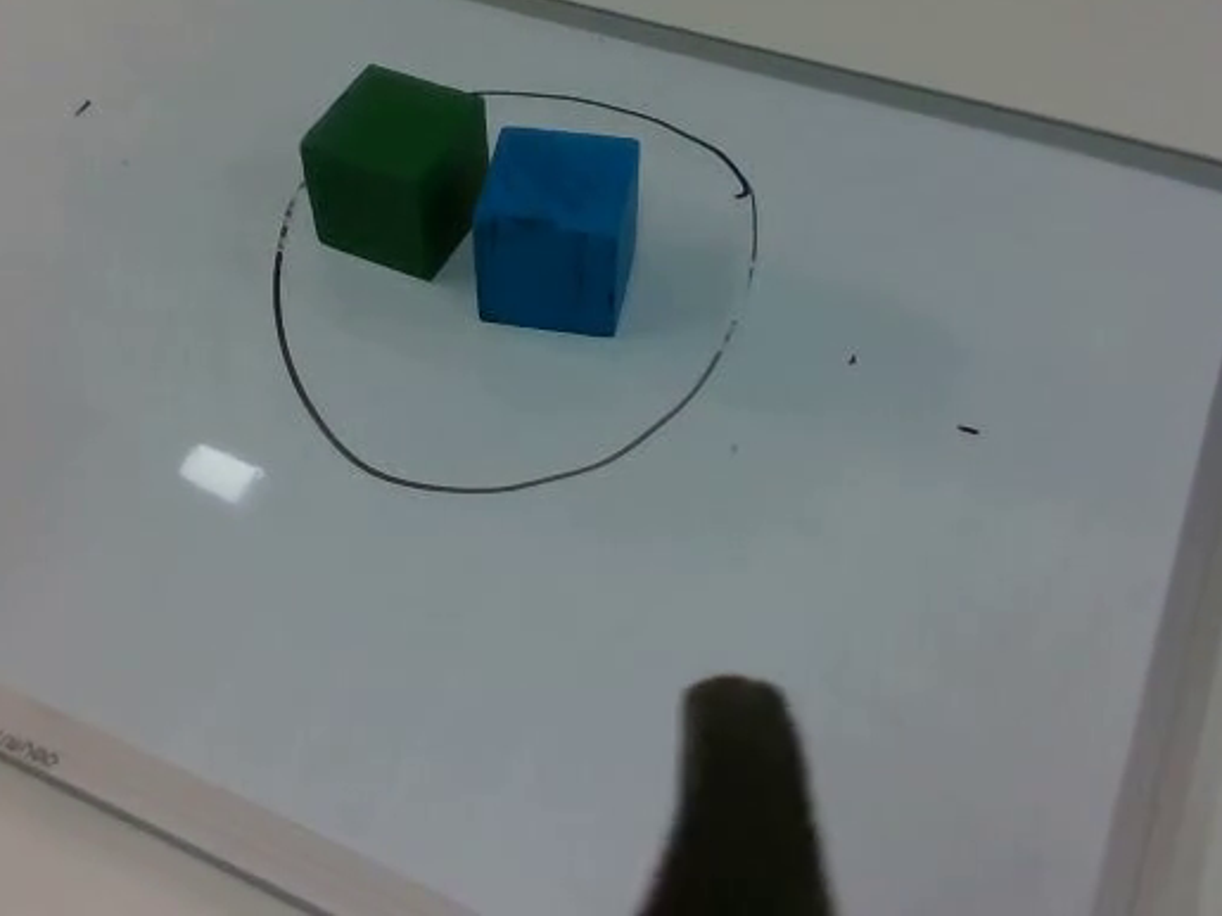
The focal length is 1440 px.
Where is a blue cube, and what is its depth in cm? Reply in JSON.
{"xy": [554, 221], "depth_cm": 46.2}
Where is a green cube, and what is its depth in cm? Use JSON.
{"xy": [395, 155], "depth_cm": 48.9}
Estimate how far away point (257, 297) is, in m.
0.517
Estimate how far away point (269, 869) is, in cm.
37.8
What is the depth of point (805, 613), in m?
0.422
